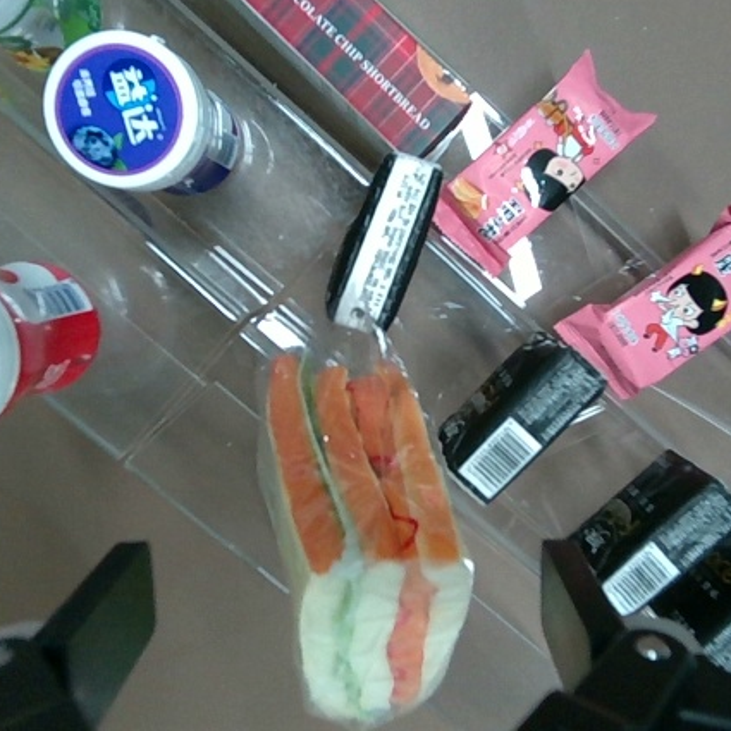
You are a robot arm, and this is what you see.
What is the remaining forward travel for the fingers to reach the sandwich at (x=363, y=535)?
1.4 cm
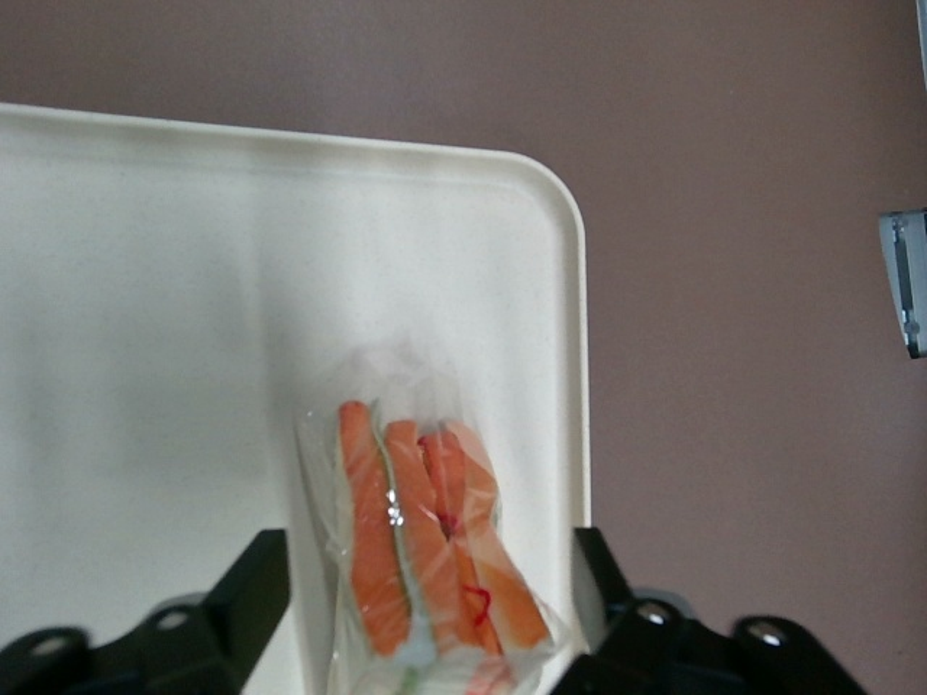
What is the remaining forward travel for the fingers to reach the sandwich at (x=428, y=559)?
0.7 cm
